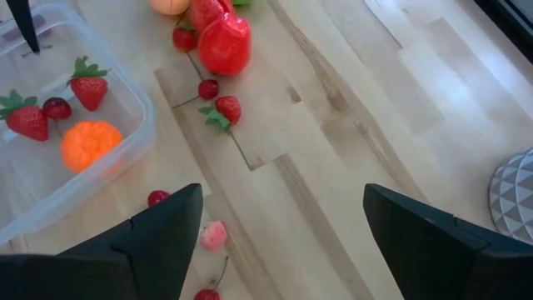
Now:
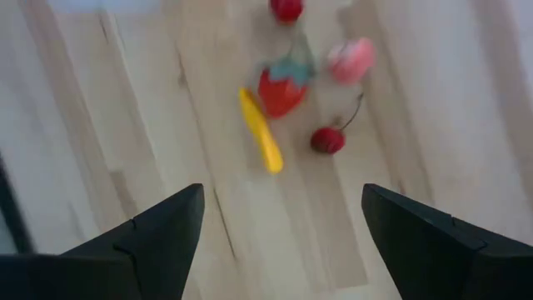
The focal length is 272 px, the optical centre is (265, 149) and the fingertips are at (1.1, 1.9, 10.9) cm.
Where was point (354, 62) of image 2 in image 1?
[210, 239]
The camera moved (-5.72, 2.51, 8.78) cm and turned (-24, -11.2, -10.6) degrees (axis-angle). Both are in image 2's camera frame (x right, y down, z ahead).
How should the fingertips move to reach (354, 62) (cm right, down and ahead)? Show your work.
In image 1: (210, 239)
Lens distortion: small
Corrected for the turn = (210, 239) rotated by (24, 11.2, 10.6) degrees = (261, 115)
Parallax in x = 261 - 354 = -93 px
Pixels from centre = 261 - 265 = -4 px
Depth = (focal length * move right - pixels from centre * move ahead) / parallax = (272 * (-5.72) - (-4) * 8.78) / (-93) = (-1555.84 - (-35.12)) / (-93) = -1520.72 / (-93) = 16.4 cm
Right of the camera = (x - centre x) * depth / focal length = (354 - 265) * 16.4 / 272 = 5.4 cm
Down from the camera = (y - centre y) * depth / focal length = (62 - 149) * 16.4 / 272 = -5.2 cm
From the fingertips = (right, down, depth) - fingertips = (5.4, -5.2, 16.4) - (1.1, 1.9, 10.9) = (4.3, -7.1, 5.5) cm
Would closing now pinch that exact spot? no
